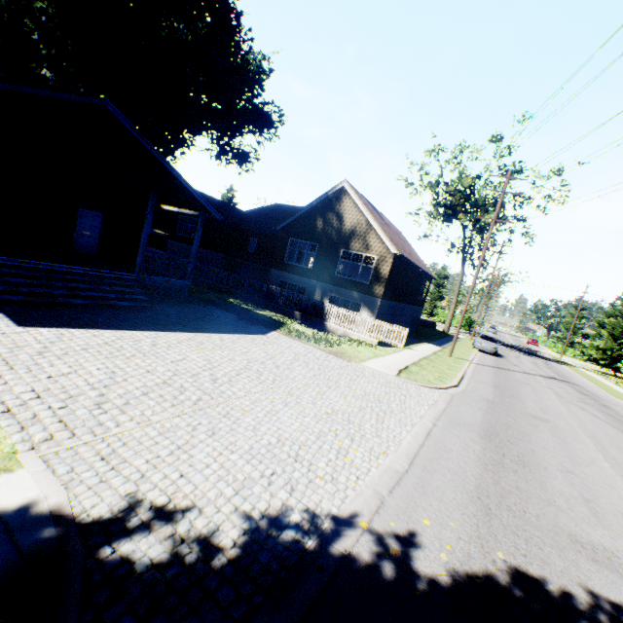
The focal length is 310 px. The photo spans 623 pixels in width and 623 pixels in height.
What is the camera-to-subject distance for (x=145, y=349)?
8141 millimetres

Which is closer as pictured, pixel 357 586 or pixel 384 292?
pixel 357 586

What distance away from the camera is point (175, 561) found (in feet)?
9.87

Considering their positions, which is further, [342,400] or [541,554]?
[342,400]

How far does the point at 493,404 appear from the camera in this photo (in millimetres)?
11836

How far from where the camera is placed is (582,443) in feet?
33.0

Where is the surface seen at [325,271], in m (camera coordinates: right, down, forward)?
(1.10, -3.16, 24.34)

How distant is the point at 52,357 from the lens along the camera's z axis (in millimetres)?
6418

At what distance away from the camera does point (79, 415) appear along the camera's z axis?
4.84 meters

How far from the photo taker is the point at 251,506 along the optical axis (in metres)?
3.90

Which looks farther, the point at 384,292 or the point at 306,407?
the point at 384,292

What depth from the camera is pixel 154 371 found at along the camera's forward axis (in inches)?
277

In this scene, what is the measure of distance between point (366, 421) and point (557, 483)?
4286 mm

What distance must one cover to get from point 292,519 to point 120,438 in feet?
9.01

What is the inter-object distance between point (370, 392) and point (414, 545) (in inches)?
209

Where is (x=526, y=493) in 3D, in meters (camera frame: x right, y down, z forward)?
(4.17, 3.53, 6.05)

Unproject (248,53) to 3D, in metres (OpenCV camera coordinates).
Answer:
(-5.82, -23.97, 28.89)

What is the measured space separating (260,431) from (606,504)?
732cm

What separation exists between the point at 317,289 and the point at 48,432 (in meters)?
21.0

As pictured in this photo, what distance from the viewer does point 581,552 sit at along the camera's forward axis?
15.6ft

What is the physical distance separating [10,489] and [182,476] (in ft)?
5.57

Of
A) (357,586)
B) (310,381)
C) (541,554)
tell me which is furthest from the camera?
(310,381)

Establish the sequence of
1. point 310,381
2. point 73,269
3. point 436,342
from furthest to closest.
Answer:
point 436,342
point 73,269
point 310,381
